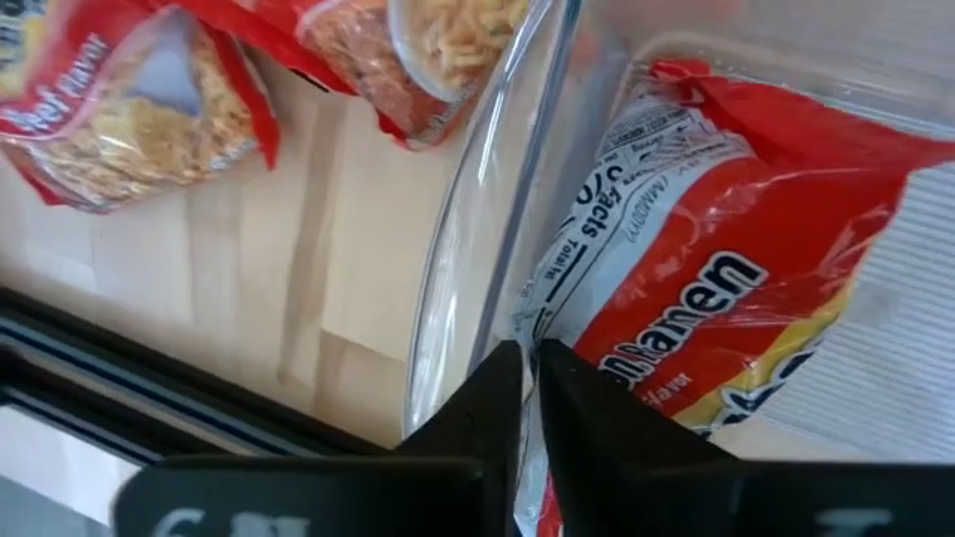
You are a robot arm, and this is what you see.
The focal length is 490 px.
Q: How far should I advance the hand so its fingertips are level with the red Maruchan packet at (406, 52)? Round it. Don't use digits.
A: six centimetres
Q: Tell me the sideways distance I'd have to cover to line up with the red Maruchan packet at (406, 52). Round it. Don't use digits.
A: three centimetres to the left
